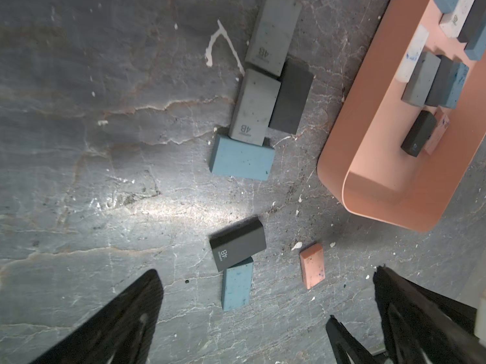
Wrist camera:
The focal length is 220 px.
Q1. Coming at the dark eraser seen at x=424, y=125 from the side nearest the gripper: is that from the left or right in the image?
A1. left

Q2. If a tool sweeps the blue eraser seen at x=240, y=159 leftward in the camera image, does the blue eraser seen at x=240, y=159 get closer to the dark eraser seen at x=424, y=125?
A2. no

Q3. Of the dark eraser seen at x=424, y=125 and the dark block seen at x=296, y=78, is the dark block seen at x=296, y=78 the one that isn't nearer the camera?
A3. no

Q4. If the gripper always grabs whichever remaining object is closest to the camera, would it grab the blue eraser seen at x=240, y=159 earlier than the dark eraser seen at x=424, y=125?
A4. yes

